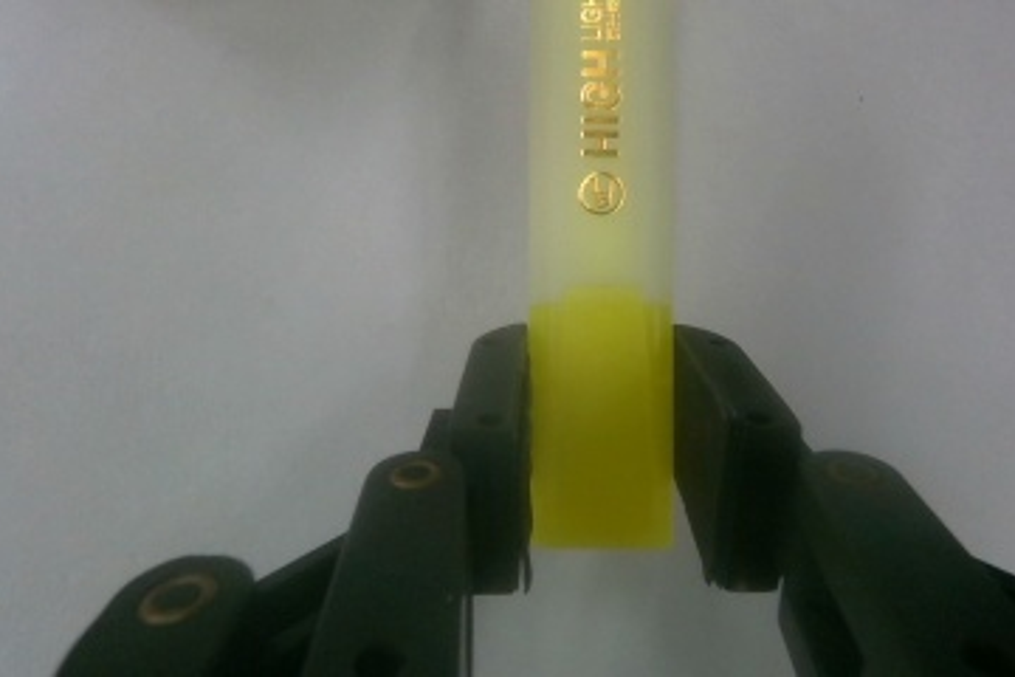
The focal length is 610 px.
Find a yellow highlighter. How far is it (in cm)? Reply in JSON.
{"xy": [601, 153], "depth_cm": 8.5}
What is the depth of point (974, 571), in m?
0.055
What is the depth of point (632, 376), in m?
0.084
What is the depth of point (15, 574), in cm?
11.6
